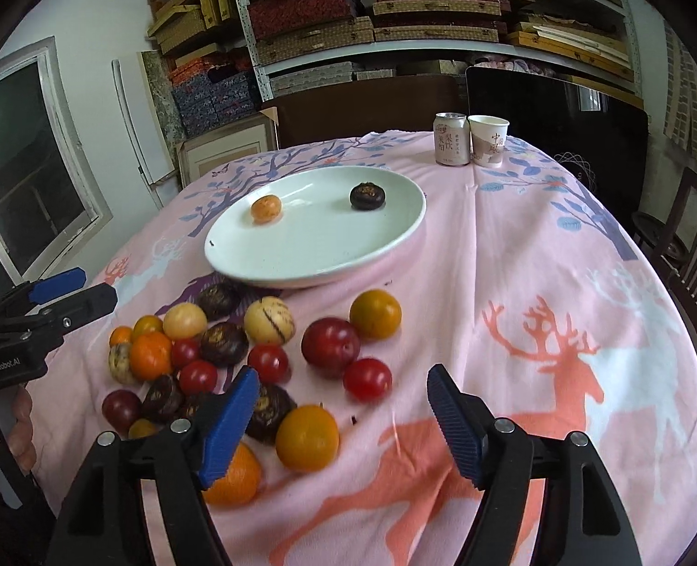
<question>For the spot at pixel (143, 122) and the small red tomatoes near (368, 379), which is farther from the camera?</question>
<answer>The spot at pixel (143, 122)</answer>
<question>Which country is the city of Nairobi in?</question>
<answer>Kenya</answer>
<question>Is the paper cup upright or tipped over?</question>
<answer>Upright</answer>
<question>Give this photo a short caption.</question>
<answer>Robot grippers at a fruit-covered table</answer>
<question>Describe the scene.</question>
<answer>A round table with a pink deer-patterned cloth holds a pile of mixed fruit and small round produce beside a large white dish with two items in it. Black gripper jaws with blue pads reach in from the bottom, and another gripper is visible at the left. Behind the table are shelves stacked with boxes, and a can and a paper cup stand at the table's far side.</answer>
